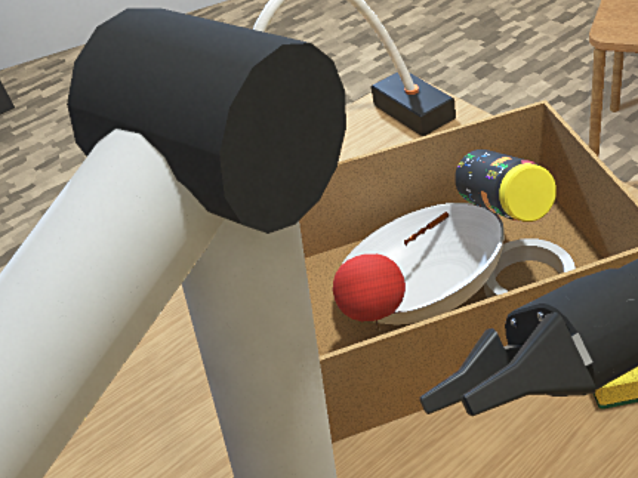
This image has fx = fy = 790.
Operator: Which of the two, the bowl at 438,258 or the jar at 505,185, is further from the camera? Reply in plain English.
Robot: Comparing the bowl at 438,258 with the jar at 505,185, the object at greater depth is the bowl.
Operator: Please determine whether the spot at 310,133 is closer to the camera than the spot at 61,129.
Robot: yes
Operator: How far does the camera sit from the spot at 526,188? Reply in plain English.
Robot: The camera sees the spot at 526,188 at a depth of 74.2 centimeters.
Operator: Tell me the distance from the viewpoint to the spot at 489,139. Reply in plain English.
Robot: The distance from the camera to the spot at 489,139 is 90.3 centimeters.
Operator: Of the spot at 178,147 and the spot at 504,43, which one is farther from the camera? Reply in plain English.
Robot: From the camera's viewpoint, the farther of the spot at 504,43 and the spot at 178,147 is the spot at 504,43.
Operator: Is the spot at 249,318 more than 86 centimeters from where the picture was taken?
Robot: no
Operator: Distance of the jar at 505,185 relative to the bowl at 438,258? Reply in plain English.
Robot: The Euclidean distance from the bowl at 438,258 to the jar at 505,185 measures 17.0 centimeters.
